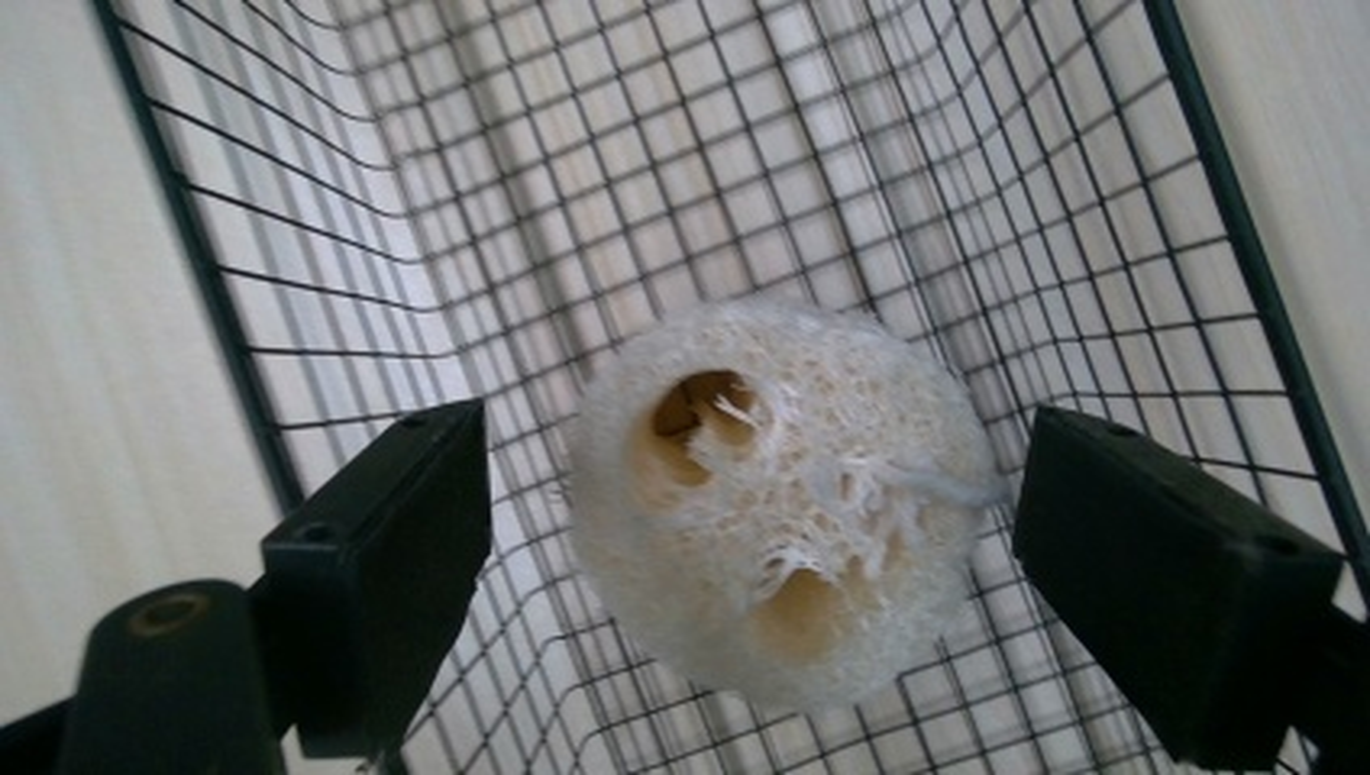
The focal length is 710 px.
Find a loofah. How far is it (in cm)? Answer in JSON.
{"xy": [786, 485], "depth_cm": 9.9}
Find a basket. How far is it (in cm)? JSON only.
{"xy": [476, 179], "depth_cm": 18.4}
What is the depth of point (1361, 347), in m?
0.172
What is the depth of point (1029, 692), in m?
0.178
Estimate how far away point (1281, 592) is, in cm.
6.1
